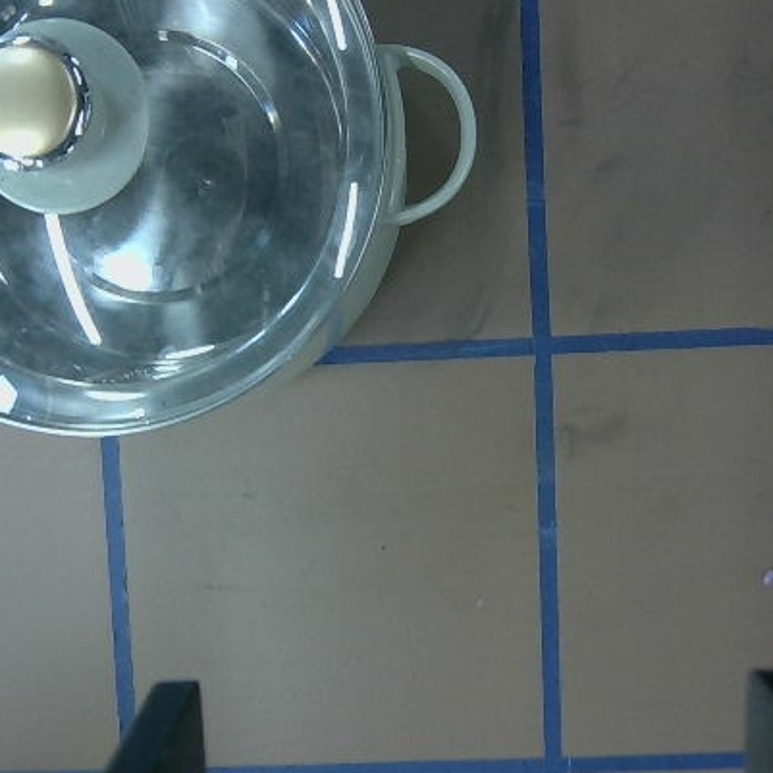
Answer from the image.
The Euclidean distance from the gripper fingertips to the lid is 23 cm.
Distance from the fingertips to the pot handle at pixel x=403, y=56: 27 cm.
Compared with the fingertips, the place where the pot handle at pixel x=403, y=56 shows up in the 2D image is higher.
